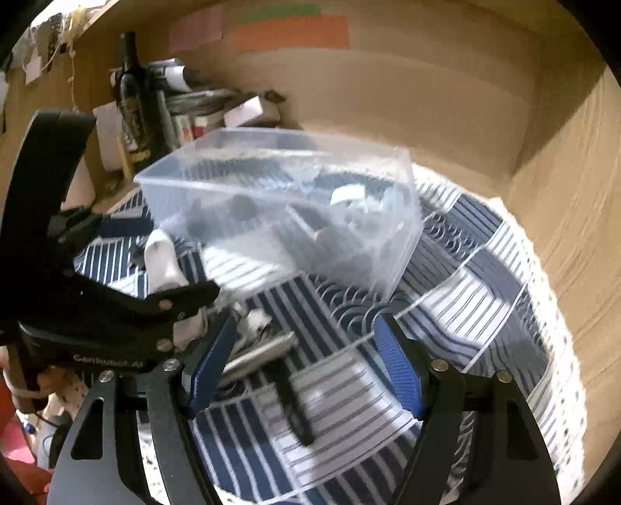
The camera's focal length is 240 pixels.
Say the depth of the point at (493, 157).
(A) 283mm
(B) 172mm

A

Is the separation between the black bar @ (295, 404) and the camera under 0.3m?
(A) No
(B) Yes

B

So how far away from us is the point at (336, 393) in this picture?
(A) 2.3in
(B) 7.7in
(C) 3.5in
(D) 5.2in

D

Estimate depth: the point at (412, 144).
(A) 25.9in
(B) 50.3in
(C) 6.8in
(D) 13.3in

D

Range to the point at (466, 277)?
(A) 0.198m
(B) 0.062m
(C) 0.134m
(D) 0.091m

A

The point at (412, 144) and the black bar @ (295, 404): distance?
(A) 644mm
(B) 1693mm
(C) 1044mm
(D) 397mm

D

